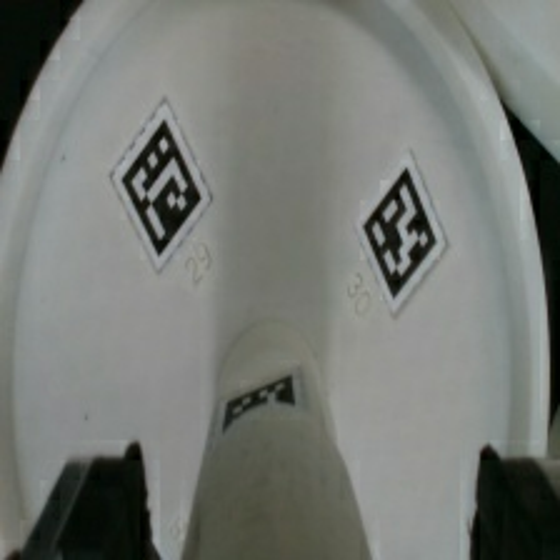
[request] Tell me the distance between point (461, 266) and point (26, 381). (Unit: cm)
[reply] 16.1
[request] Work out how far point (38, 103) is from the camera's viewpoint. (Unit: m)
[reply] 0.124
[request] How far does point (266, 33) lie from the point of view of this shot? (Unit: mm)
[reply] 138
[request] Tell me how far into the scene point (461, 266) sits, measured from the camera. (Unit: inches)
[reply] 5.9
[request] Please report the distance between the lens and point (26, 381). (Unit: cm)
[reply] 14.3
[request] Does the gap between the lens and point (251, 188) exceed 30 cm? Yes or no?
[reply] no
